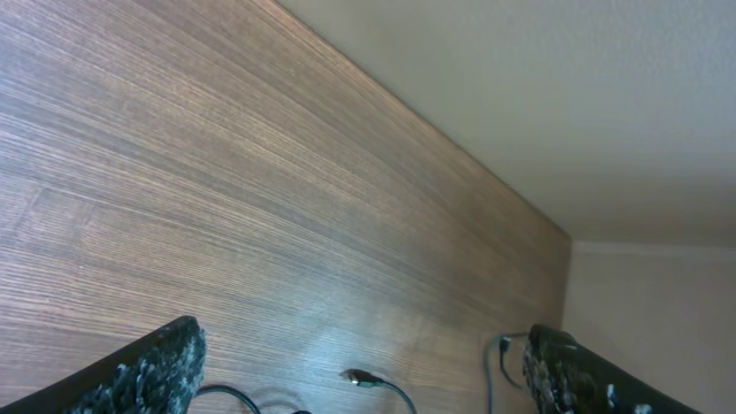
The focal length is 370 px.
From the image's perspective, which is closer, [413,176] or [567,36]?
[567,36]

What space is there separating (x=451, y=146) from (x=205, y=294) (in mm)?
438

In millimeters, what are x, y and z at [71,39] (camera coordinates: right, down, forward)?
(-251, -142, 311)

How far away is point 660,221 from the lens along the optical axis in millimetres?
696

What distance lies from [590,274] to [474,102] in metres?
0.588

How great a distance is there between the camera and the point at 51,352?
296 mm

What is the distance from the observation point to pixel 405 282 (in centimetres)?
54.8

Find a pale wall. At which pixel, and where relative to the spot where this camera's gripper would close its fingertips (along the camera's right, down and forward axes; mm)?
(518,92), offset (193, -182, 383)

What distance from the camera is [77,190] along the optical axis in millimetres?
310

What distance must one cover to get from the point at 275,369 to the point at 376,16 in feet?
1.355

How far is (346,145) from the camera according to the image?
489 millimetres

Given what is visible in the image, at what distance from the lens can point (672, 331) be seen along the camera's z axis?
2.360 feet

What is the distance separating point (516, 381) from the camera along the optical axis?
733mm

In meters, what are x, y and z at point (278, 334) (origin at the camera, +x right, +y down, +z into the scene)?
(-0.102, 0.143, 0.420)

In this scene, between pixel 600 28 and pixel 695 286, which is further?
pixel 695 286

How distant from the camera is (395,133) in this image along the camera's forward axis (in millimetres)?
544

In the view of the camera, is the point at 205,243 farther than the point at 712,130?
No

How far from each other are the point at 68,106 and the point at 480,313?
63.3 centimetres
